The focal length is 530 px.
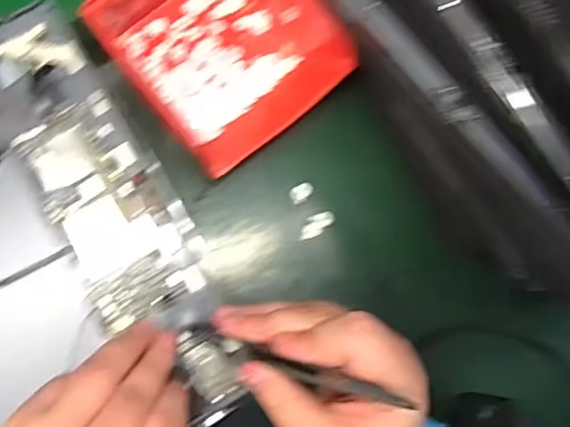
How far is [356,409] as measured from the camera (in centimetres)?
27.1

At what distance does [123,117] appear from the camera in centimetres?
29.9

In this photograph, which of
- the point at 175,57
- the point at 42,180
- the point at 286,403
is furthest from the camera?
the point at 175,57

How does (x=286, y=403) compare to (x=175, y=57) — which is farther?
(x=175, y=57)

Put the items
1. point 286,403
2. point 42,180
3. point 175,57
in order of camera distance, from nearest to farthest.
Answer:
point 286,403 < point 42,180 < point 175,57

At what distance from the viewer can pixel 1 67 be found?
11.31 inches

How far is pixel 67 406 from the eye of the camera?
22.6 cm

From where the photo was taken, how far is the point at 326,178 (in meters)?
0.373

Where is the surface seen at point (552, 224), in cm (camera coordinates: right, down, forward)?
(12.8, 0.3, 29.4)

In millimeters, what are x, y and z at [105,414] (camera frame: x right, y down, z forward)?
(-78, 85, 230)

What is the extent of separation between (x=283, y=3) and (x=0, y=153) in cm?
22.3

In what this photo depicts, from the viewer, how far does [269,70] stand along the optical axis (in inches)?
14.91

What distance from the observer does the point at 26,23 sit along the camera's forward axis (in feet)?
0.956

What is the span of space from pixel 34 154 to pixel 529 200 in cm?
26.4

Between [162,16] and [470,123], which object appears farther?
[162,16]

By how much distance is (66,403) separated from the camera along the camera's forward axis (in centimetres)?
22.8

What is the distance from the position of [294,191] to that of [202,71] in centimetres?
10.6

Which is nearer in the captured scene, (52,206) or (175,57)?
(52,206)

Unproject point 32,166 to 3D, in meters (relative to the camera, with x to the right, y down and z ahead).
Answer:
(-0.145, -0.026, 0.285)

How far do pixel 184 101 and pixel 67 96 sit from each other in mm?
92

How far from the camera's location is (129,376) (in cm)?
25.1

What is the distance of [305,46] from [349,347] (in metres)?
0.223

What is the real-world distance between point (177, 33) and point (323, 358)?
0.241 metres
